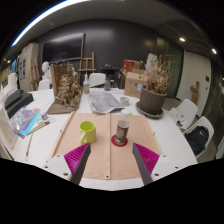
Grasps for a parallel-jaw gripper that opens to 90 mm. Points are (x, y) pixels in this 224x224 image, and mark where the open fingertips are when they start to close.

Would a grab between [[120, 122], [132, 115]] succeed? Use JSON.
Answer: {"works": true}

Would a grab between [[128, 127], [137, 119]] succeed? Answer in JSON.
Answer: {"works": false, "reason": "misses"}

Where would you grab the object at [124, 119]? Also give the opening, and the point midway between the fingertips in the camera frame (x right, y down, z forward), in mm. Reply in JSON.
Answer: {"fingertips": [[117, 116], [131, 119]], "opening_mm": 59, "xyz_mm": [49, 27, 357]}

